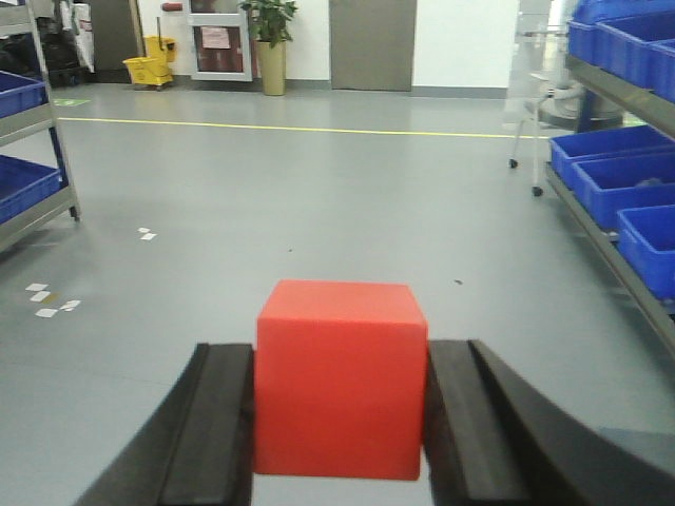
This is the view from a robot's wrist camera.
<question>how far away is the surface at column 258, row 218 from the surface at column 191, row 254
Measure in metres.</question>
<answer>0.45m.</answer>
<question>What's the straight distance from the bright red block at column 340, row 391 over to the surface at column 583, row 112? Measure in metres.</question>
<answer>2.83m.</answer>
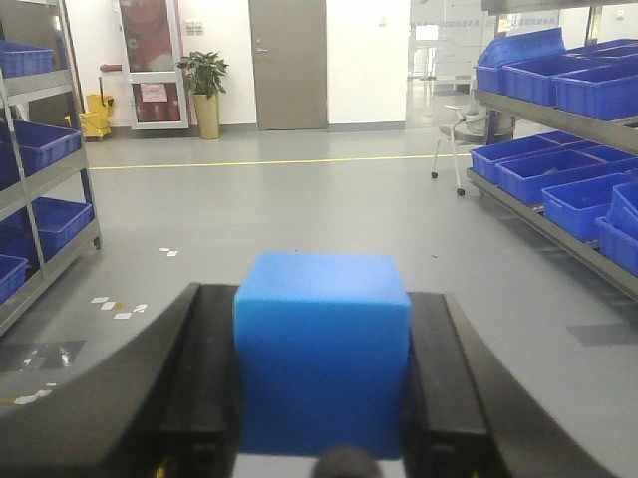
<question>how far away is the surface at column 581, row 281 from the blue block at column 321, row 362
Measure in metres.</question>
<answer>2.48m.</answer>
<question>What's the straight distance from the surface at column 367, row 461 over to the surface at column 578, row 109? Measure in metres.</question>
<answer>2.40m.</answer>
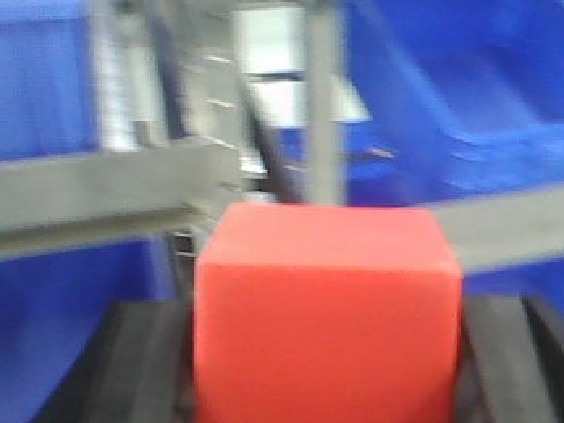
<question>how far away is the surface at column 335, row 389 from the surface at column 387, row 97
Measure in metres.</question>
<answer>1.02m.</answer>
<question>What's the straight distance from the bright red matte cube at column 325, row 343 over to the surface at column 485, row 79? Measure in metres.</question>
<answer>1.29m.</answer>
